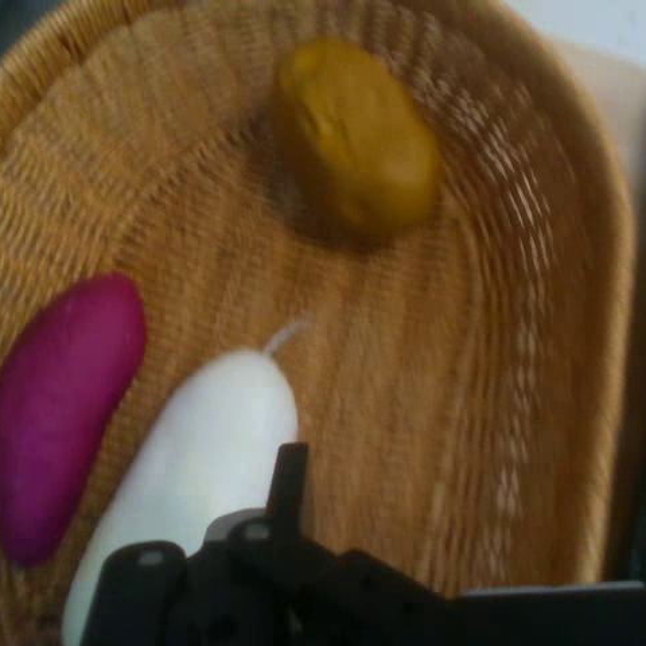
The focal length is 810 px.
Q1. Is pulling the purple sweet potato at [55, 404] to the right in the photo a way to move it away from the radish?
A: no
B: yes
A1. A

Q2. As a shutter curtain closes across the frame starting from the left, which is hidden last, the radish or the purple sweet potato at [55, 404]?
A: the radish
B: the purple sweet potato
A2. A

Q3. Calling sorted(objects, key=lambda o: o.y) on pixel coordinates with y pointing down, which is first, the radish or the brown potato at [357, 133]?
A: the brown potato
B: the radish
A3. A

